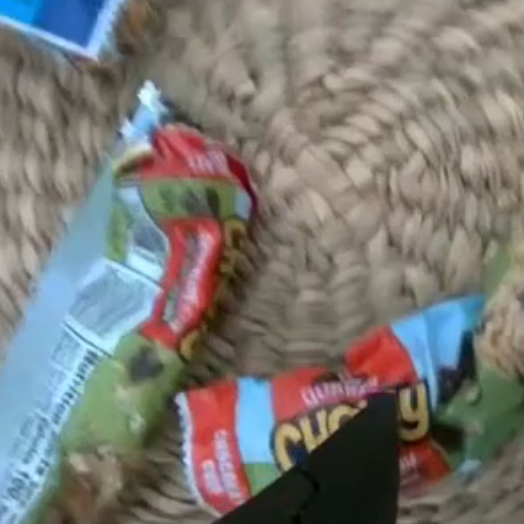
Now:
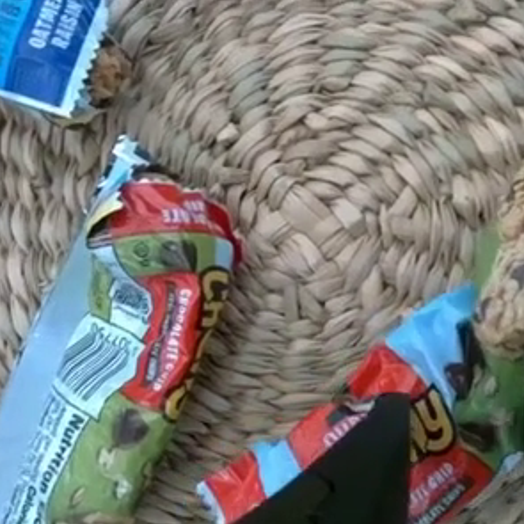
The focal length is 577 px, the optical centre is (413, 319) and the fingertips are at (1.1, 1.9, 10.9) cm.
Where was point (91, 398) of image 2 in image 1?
[105, 336]
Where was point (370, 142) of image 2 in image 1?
[384, 106]
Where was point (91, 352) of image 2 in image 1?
[105, 293]
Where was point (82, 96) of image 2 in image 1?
[109, 40]
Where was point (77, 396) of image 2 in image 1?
[91, 333]
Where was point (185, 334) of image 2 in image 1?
[204, 278]
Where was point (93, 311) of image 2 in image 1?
[108, 254]
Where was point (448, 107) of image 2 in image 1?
[461, 78]
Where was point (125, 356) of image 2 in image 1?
[140, 297]
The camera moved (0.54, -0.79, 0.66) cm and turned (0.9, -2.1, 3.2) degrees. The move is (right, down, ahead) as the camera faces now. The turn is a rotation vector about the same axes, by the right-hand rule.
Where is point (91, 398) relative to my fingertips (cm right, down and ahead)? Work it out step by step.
In image 1: (105, 336)
Lens distortion: small
Corrected for the turn = (105, 336) rotated by (-0.9, 2.1, -3.2) degrees = (133, 361)
Parallax in x = 133 − 91 = 42 px
Pixels from centre = 133 − 413 = -280 px
Depth = (focal length × move right − pixels from centre × move ahead) ÷ parallax = (577 × 0.54 − (-280) × 0.66) ÷ 42 = (311.58 − (-184.8)) ÷ 42 = 496.38 ÷ 42 = 11.8 cm
Right of the camera = (x − centre x) × depth ÷ focal length = (91 − 413) × 11.8 ÷ 577 = -6.6 cm
Down from the camera = (y − centre y) × depth ÷ focal length = (398 − 319) × 11.8 ÷ 577 = 1.6 cm
Offset = (right, down, depth) − fingertips = (-6.6, 1.6, 11.8) − (1.1, 1.9, 10.9) = (-7.7, -0.3, 0.9) cm
Would closing now pinch that exact spot? no
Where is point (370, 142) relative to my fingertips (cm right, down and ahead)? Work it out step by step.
In image 1: (384, 106)
Lens distortion: small
Corrected for the turn = (384, 106) rotated by (-0.9, 2.1, -3.2) degrees = (394, 118)
Parallax in x = 394 − 370 = 24 px
Pixels from centre = 394 − 413 = -19 px
Depth = (focal length × move right − pixels from centre × move ahead) ÷ parallax = (577 × 0.54 − (-19) × 0.66) ÷ 24 = (311.58 − (-12.54)) ÷ 24 = 324.12 ÷ 24 = 13.5 cm
Right of the camera = (x − centre x) × depth ÷ focal length = (370 − 413) × 13.5 ÷ 577 = -1.0 cm
Down from the camera = (y − centre y) × depth ÷ focal length = (142 − 319) × 13.5 ÷ 577 = -4.1 cm
Offset = (right, down, depth) − fingertips = (-1.0, -4.1, 13.5) − (1.1, 1.9, 10.9) = (-2.1, -6.0, 2.6) cm
Would closing now pinch that exact spot? no
